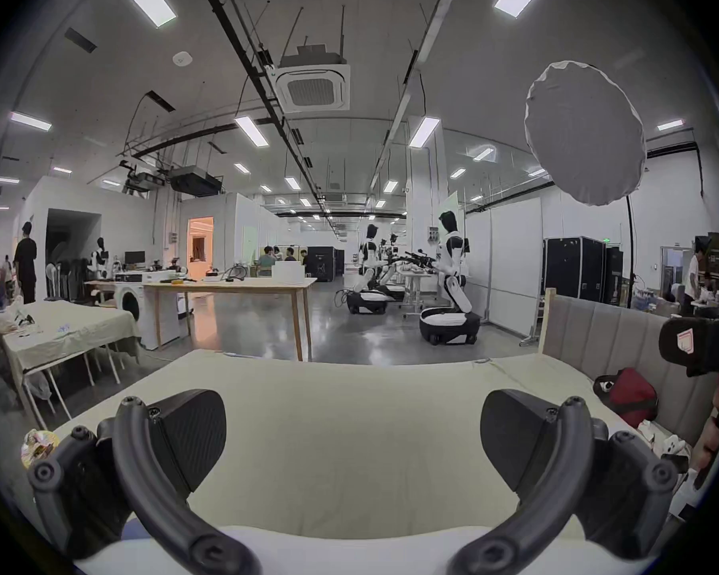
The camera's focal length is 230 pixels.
[request] Is the camera more than 7 meters away from the spot at (332, 342)?
[reply] no
[request] Is the camera more than 0.63 meters away from the spot at (379, 386)?
[reply] yes
[request] Is the camera more than 5 meters away from the spot at (490, 352)?
[reply] no
[request] Is the camera more than 2 meters away from the spot at (452, 314)?
[reply] yes
